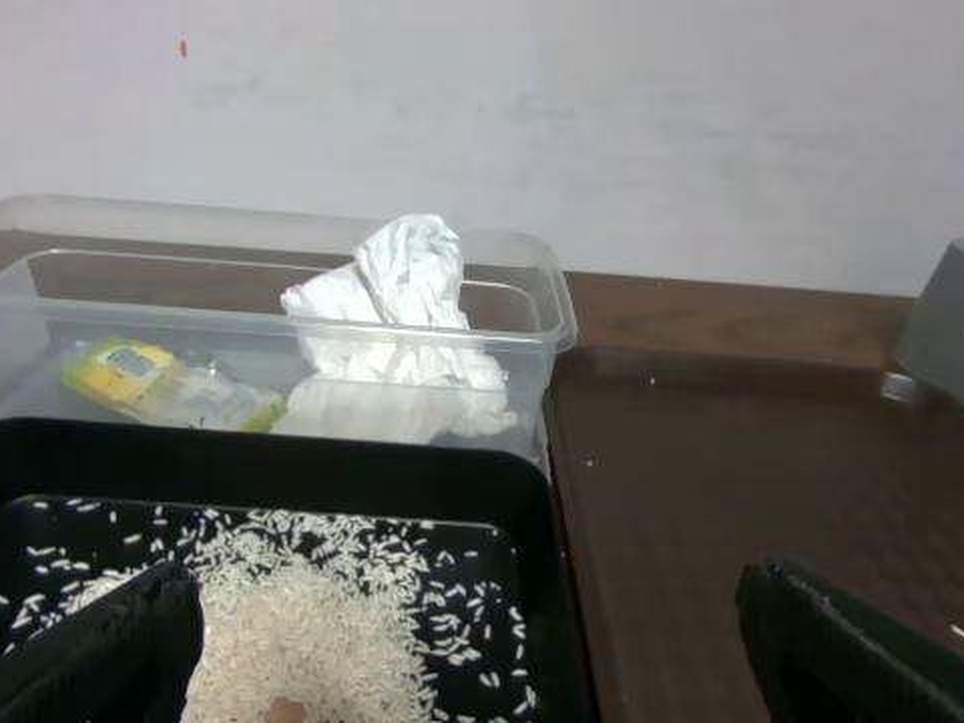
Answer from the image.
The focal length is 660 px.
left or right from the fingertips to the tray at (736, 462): Right
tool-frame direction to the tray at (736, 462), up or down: Down
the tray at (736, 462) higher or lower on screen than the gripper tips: Higher
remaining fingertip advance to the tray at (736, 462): 26 cm
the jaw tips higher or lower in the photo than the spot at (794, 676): Higher
